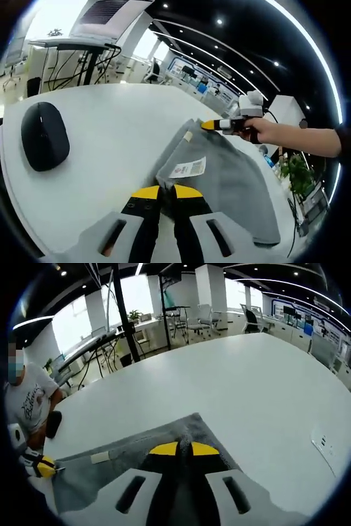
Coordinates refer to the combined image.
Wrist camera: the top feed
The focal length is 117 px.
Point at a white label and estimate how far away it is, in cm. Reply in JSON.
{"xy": [188, 168], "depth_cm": 14.5}
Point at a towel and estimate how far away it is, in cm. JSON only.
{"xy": [230, 175], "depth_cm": 21.4}
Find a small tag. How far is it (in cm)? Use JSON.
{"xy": [188, 136], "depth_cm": 25.6}
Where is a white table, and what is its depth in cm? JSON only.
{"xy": [120, 131], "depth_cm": 17.6}
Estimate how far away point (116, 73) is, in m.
3.352
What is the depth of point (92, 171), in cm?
10.1
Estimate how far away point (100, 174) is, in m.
0.103
